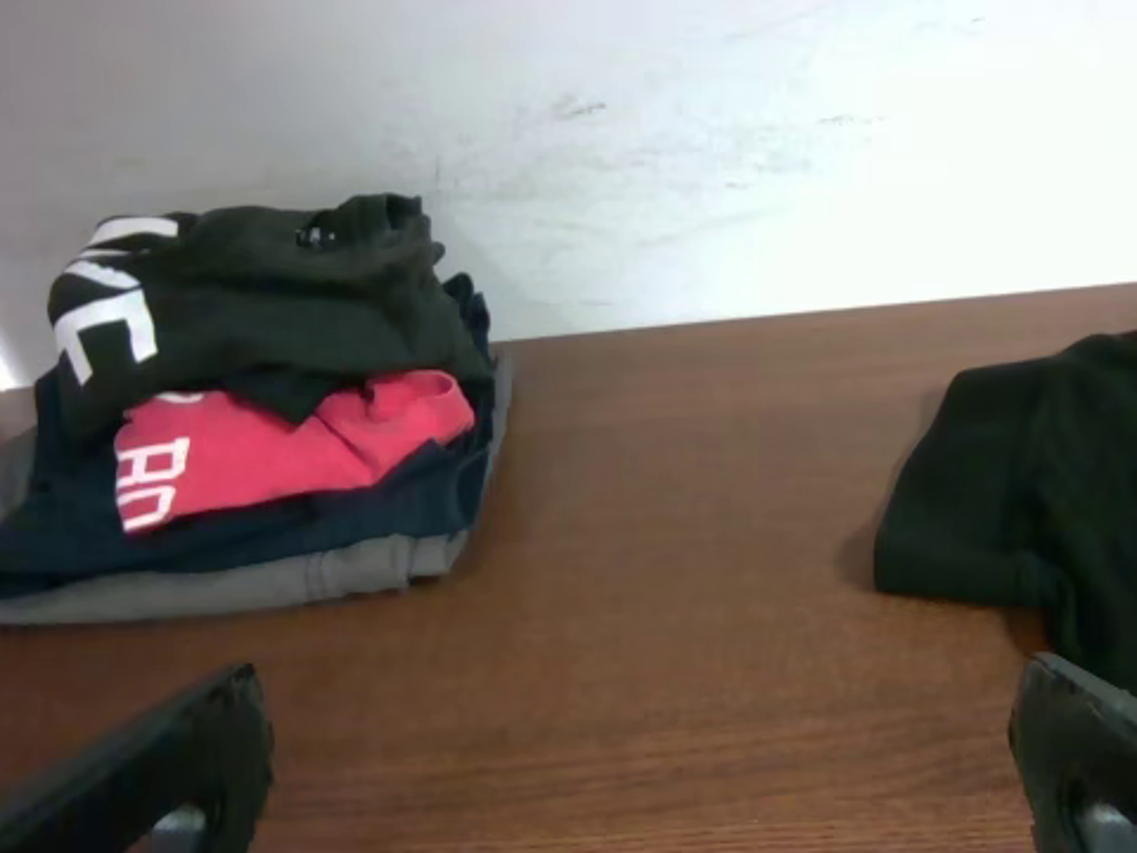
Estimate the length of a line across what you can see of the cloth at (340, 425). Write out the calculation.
True span ~ 15.9 cm
Endpoints: (120, 468), (466, 401)
Span in pixels = sqrt((466 - 120)**2 + (468 - 401)**2) = 352 px
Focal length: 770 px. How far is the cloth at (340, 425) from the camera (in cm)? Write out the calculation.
Distance = focal length * true span / span in pixels = 770 * 15.9 / 352 = 34.8 cm
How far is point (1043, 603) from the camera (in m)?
0.319
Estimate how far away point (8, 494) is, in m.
0.397
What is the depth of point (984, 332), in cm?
55.7
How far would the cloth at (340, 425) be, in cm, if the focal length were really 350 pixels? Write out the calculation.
Distance = focal length * true span / span in pixels = 350 * 15.9 / 352 = 15.8 cm
